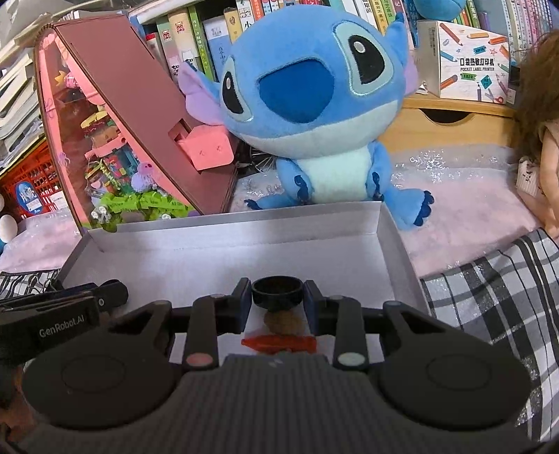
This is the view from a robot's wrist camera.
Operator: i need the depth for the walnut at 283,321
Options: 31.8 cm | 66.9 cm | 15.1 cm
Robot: 15.1 cm
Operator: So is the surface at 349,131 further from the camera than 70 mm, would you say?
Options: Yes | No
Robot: Yes
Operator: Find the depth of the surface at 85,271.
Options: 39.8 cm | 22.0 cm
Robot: 22.0 cm
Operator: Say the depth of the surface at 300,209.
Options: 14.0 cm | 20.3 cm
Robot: 20.3 cm
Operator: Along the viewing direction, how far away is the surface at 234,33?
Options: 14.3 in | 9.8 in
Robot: 9.8 in
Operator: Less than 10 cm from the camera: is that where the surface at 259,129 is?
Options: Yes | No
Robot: No
